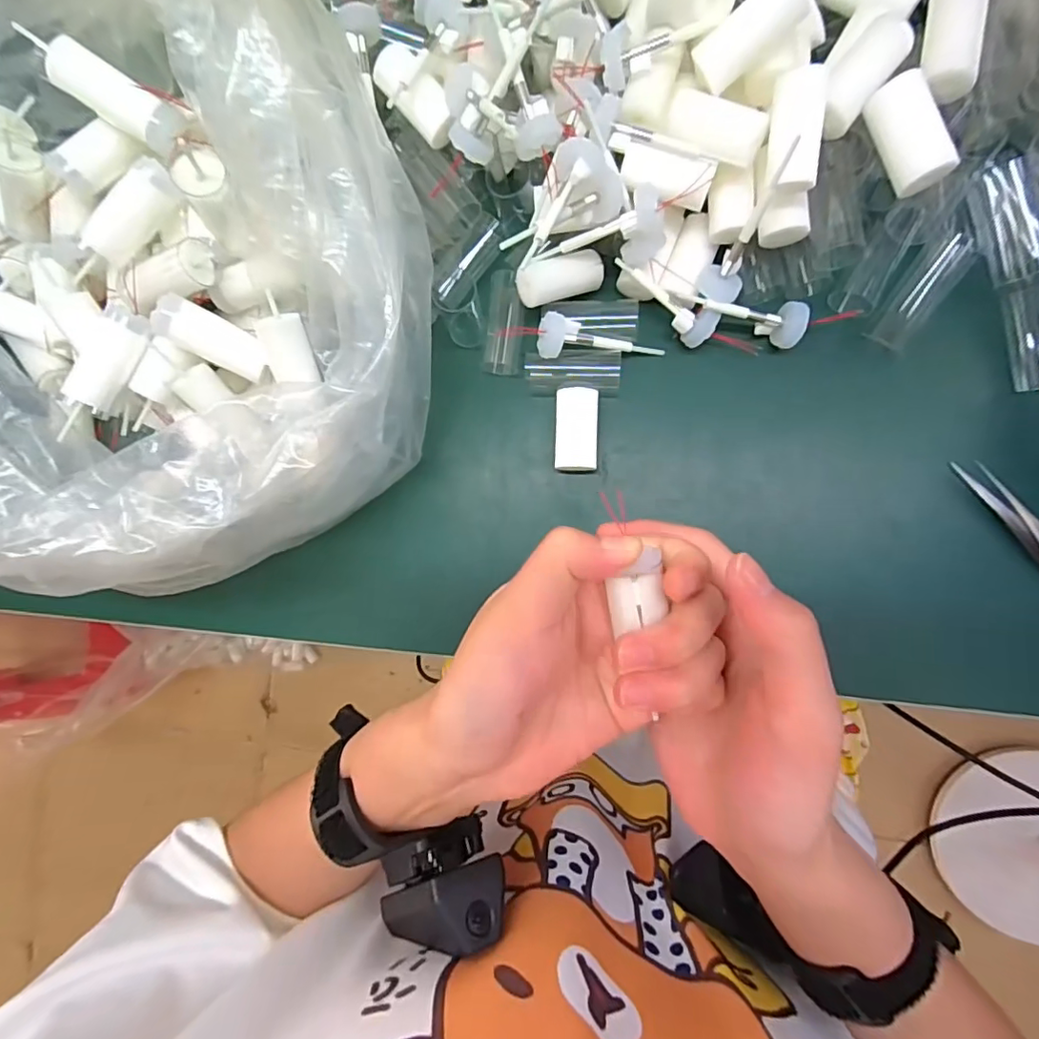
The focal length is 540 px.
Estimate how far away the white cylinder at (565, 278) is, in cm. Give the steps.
Opposite edges: (516, 287), (603, 264)
Real size ≈ 4.5 cm
Size in pixels = √((603 - 516)² + (287 - 264)²) = 90 px
Distance = focal length · real size / size in pixels = 540 · 4.5 / 90 = 27.0 cm
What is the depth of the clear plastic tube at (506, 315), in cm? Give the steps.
Opposite edges: (506, 268), (502, 376)
Real size ≈ 5.6 cm
Size in pixels = √((506 - 502)² + (376 - 268)²) = 108 px
Distance = focal length · real size / size in pixels = 540 · 5.6 / 108 = 28.0 cm
